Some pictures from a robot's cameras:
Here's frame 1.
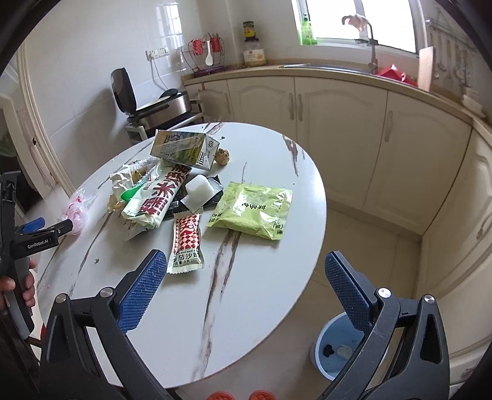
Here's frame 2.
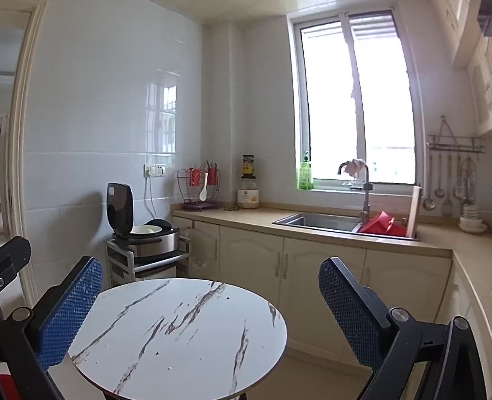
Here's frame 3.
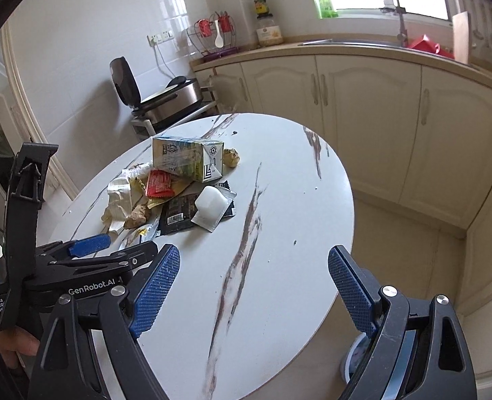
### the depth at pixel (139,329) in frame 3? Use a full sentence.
In camera coordinates, pixel (139,329) in frame 3 has a depth of 6.4 centimeters.

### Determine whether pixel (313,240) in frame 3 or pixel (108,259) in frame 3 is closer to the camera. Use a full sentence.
Between pixel (313,240) in frame 3 and pixel (108,259) in frame 3, the one closer to the camera is pixel (108,259) in frame 3.

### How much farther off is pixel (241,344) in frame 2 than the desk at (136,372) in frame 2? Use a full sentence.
The extra depth of pixel (241,344) in frame 2 over the desk at (136,372) in frame 2 is 14.2 centimeters.

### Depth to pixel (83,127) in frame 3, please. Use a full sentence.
Relative to the camera, pixel (83,127) in frame 3 sits at a depth of 83.5 centimeters.

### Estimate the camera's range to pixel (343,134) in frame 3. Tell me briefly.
The depth of pixel (343,134) in frame 3 is 84.9 centimeters.

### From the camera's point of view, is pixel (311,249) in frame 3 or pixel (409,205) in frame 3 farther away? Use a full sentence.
Of pixel (409,205) in frame 3 and pixel (311,249) in frame 3, the camera is farther from pixel (409,205) in frame 3.

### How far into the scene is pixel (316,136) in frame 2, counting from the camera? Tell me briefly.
Pixel (316,136) in frame 2 is at a depth of 188.2 centimeters.

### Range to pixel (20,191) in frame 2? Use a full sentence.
The distance from the camera to pixel (20,191) in frame 2 is 92.5 centimeters.

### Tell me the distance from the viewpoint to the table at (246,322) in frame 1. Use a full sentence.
The camera sees the table at (246,322) in frame 1 at a depth of 12.3 centimeters.

